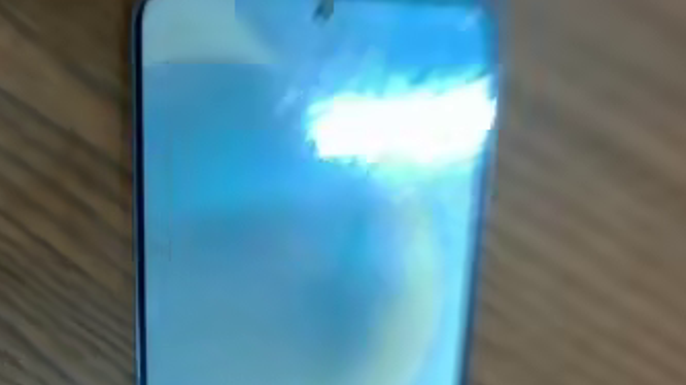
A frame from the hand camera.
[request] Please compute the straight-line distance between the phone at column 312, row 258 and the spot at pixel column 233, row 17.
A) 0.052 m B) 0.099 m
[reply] A)
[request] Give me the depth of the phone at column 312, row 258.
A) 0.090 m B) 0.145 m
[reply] B)
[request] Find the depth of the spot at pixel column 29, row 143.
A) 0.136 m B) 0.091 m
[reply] A)
